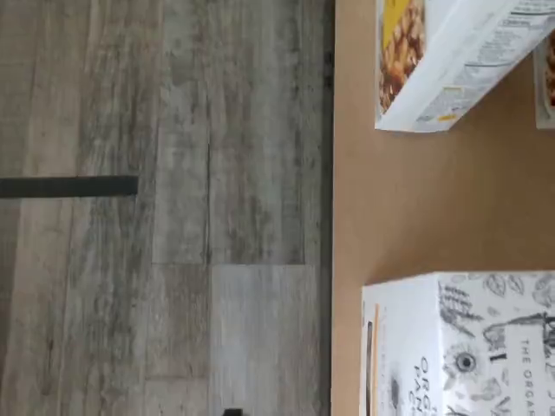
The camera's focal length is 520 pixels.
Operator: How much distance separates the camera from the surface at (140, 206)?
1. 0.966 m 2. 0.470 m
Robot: 2.
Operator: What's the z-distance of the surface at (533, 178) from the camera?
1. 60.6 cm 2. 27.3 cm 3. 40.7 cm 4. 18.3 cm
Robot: 3.
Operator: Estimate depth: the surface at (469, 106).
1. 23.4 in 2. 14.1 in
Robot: 2.
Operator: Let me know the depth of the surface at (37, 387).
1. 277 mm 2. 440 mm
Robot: 2.
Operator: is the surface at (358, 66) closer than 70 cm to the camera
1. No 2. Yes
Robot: 2.
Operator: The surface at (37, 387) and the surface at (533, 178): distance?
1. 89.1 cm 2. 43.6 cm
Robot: 2.
